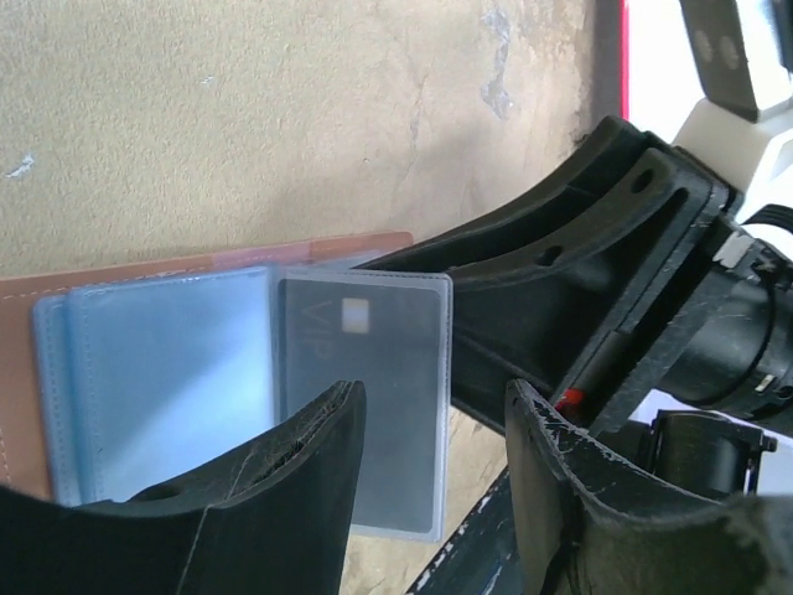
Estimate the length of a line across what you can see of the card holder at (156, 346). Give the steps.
Actual size: about 6.2 cm
Opposite edges: (43, 400), (274, 373)
Size in pixels = sqrt((274 - 43)^2 + (400 - 373)^2) = 233 px
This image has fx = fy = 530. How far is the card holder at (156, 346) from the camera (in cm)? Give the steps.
Distance = focal length * actual size / size in pixels = 530 * 6.2 / 233 = 14.1 cm
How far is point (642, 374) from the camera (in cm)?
16.5
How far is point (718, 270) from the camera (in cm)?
14.8
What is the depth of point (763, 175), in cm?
14.9
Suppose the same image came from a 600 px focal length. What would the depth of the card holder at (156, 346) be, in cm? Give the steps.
Distance = focal length * actual size / size in pixels = 600 * 6.2 / 233 = 16.0 cm
